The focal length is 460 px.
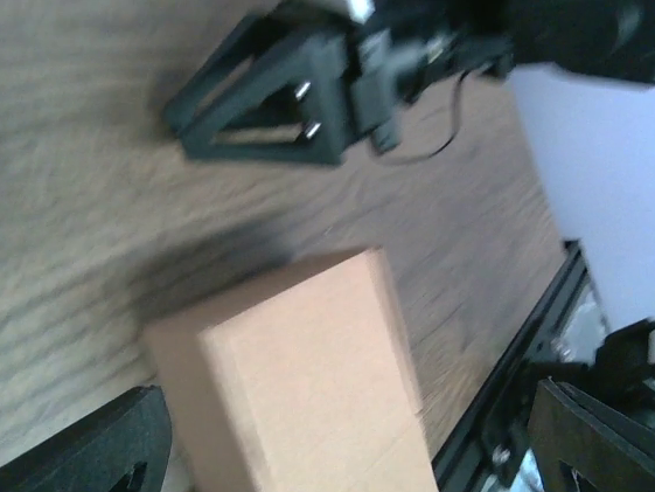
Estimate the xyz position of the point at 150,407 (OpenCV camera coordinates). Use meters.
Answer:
(-0.032, 0.029, 0.084)

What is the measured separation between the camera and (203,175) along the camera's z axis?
0.266m

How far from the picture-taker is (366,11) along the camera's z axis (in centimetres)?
21.6

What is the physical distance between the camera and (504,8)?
22.2 cm

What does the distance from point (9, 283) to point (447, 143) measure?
0.387 metres

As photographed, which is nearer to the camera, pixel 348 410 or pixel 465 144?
pixel 348 410

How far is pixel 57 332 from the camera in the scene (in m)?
0.203

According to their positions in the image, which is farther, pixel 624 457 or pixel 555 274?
pixel 555 274

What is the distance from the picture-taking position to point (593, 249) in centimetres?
66.0

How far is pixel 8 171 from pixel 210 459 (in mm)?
155

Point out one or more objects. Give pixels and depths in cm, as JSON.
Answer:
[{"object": "box", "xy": [308, 393], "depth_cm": 20.7}]

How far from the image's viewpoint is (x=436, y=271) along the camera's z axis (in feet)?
1.333

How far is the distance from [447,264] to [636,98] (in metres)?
0.367

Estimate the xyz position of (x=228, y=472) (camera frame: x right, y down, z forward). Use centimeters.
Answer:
(-4.3, 9.8, 20.0)

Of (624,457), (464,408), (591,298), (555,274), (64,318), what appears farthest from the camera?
(591,298)

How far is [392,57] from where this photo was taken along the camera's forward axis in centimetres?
22.6

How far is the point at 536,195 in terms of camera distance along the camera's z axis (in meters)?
0.599

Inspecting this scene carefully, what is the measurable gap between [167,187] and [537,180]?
0.525m
